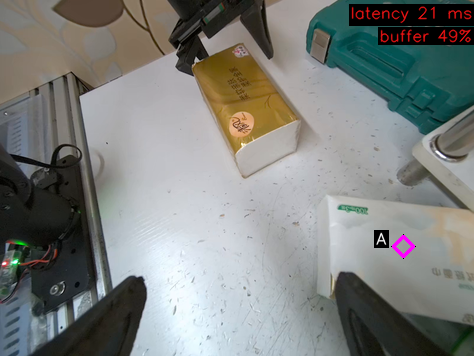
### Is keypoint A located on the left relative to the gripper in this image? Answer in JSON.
{"result": false}

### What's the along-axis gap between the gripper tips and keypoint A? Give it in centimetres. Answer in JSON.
{"result_cm": 7.0}

